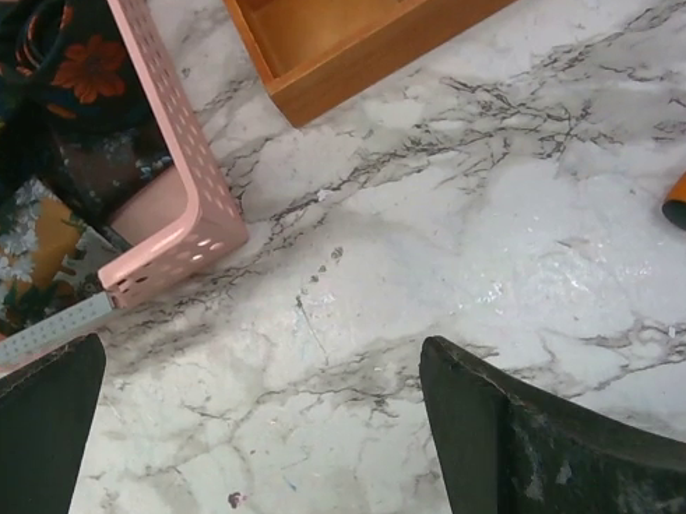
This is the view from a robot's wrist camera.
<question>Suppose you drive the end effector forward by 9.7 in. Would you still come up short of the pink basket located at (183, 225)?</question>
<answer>no</answer>
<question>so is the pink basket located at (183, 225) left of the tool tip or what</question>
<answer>yes</answer>
